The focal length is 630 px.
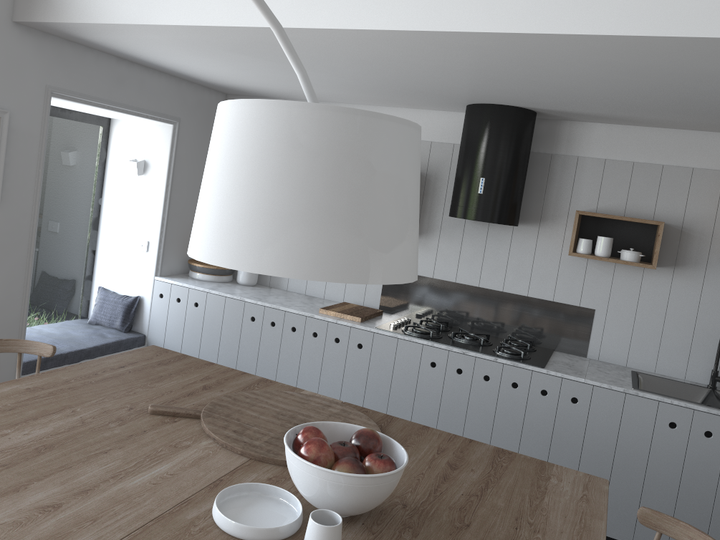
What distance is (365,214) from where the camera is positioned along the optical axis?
105cm

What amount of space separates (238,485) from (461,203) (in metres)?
2.52

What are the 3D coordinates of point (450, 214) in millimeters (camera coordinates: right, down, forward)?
(545, -338, 3867)

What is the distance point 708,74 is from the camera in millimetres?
2359

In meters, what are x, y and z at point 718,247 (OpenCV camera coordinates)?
(1.99, -0.13, 3.63)

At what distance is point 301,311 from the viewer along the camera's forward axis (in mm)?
3998

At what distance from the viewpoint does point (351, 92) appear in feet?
12.7

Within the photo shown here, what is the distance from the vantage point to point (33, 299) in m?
4.21

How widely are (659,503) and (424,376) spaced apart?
131cm

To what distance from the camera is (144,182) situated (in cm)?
442

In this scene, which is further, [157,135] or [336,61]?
[157,135]

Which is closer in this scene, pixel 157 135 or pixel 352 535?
pixel 352 535

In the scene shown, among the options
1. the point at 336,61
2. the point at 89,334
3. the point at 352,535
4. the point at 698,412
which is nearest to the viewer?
the point at 352,535

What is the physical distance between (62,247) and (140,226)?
547 millimetres

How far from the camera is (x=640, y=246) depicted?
378cm

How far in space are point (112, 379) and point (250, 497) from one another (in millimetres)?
934

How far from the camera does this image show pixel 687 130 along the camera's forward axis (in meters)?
3.66

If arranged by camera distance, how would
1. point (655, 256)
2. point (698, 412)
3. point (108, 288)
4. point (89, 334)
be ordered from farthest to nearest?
point (108, 288), point (89, 334), point (655, 256), point (698, 412)

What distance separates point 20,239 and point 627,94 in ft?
10.3

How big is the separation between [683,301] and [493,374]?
3.85 feet

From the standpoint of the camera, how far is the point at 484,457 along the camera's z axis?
212 centimetres

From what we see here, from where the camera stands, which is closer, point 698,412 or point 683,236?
point 698,412

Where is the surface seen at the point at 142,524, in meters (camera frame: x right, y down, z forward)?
(-0.48, 0.57, 1.42)
